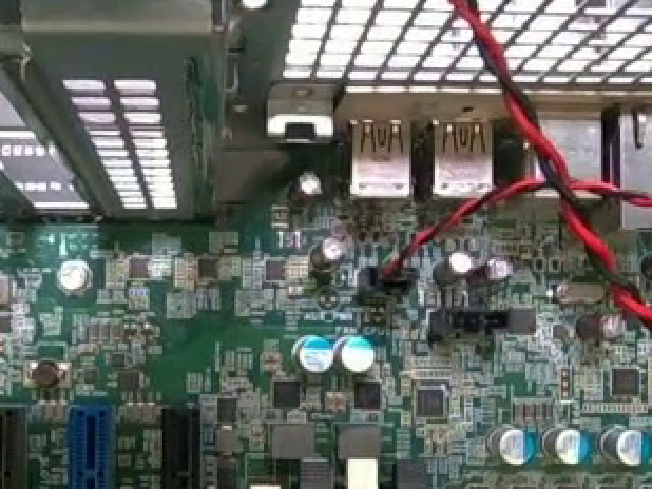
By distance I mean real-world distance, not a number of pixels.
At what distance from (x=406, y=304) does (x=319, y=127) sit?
0.162 feet

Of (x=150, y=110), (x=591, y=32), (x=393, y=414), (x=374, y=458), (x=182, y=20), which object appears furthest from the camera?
(x=393, y=414)

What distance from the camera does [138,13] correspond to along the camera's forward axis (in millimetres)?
86

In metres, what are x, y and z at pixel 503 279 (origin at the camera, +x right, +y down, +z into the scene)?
(0.039, 0.008, 0.191)

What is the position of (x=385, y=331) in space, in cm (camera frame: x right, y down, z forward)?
(1.3, 2.1, 19.8)

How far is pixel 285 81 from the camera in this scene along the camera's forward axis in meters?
0.165

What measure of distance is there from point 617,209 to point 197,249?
90mm

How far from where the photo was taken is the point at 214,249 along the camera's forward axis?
195 mm

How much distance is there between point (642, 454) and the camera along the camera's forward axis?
7.60 inches

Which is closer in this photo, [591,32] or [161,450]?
[591,32]

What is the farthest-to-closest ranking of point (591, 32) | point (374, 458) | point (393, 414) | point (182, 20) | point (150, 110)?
point (393, 414) → point (374, 458) → point (591, 32) → point (150, 110) → point (182, 20)

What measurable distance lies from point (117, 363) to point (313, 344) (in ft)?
0.150

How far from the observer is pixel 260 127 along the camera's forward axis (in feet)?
0.616

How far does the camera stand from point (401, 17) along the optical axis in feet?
0.454

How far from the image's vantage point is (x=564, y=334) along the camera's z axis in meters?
0.203

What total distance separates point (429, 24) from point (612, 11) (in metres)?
0.027

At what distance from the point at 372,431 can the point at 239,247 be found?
52mm

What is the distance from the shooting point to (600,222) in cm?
18.6

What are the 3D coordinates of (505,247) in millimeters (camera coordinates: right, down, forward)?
(42, 1, 205)

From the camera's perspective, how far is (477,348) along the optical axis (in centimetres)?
20.0

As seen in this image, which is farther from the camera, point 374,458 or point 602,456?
point 602,456

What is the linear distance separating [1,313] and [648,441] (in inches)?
6.09

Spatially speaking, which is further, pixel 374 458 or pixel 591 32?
pixel 374 458
